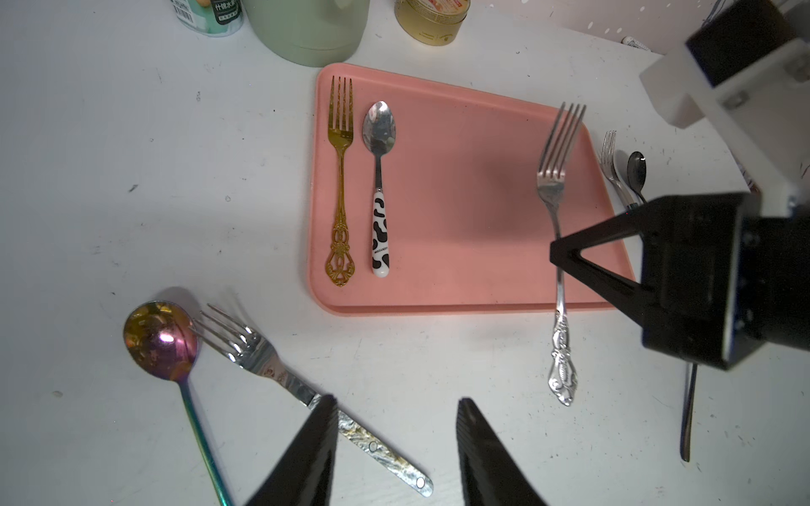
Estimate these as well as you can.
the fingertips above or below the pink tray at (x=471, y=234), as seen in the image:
below
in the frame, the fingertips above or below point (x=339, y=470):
above
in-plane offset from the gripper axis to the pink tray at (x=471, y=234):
right 7.8 cm / down 4.1 cm
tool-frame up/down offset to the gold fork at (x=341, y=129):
up 5.6 cm
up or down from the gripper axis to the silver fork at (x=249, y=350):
down
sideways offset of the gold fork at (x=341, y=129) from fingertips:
left 6.3 cm
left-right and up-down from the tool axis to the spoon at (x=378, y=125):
left 2.4 cm / up 6.0 cm
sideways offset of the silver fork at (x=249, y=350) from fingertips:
left 11.8 cm
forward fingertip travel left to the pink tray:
22.2 cm
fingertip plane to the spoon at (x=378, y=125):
26.4 cm
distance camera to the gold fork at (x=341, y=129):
30.6 cm
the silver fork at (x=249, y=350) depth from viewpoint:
22.2 cm
